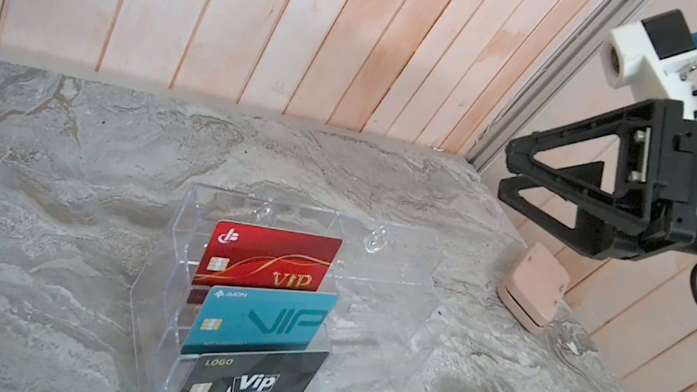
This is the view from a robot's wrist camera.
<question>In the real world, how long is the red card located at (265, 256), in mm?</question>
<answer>80mm</answer>
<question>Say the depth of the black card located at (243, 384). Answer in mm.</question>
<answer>284mm</answer>
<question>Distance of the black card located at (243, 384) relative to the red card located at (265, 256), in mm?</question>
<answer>69mm</answer>
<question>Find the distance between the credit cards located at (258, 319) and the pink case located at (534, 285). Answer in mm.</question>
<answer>412mm</answer>
